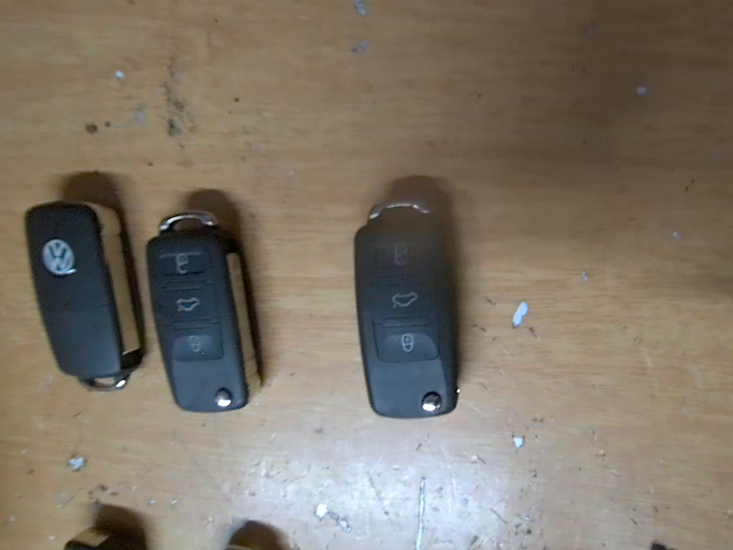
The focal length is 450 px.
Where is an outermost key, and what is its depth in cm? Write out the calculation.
Pixel: (407, 314)
Opposite edges: (357, 311), (455, 306)
Apparent size = sqrt((455 - 357)^2 + (311 - 306)^2) = 98 px
Physical size ≈ 3.2 cm
Distance from the camera = focal length * physical size / apparent size = 450 * 3.2 / 98 = 14.7 cm
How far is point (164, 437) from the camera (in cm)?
19.2
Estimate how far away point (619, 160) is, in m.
0.141
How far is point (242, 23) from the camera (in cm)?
15.2
